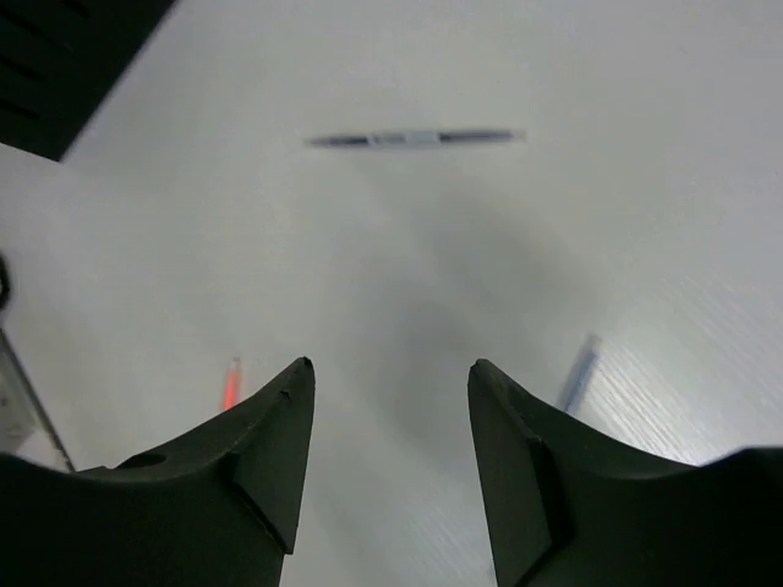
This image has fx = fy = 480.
(1) To guard the blue pen seen at (578, 373) against a sideways collision with the orange pen seen at (230, 385), on which side of the blue pen seen at (578, 373) should a bumper go, left or right? Answer in JSON.
Solution: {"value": "left"}
(2) To shift a digital zoom from framing the blue pen seen at (578, 373) to framing the orange pen seen at (230, 385), which horizontal direction must the view pan in the image, left or right? Answer in JSON.
Solution: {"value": "left"}
(3) Measuring distance in pixels from the image's bottom edge, which of the purple pen seen at (416, 137) or the blue pen seen at (578, 373) is closer? Answer in JSON.
Solution: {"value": "the blue pen"}
